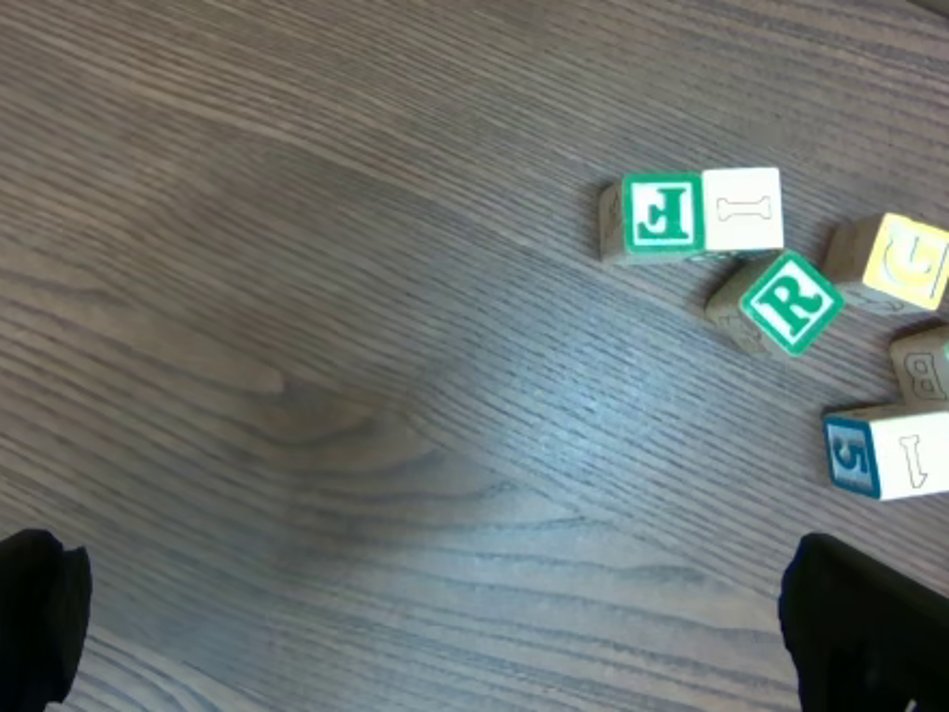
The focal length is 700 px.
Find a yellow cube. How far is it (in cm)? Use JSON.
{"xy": [891, 257], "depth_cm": 25.8}
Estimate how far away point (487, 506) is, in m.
0.28
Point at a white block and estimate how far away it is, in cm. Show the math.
Location: (891, 442)
Endpoints: (886, 408), (898, 497)
Apparent size = √((898 − 886)² + (497 − 408)²) = 90 px
Physical size ≈ 3.3 cm
Distance = focal length × physical size / apparent size = 700 × 3.3 / 90 = 25.7 cm
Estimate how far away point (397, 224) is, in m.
0.29
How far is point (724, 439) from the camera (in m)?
0.28
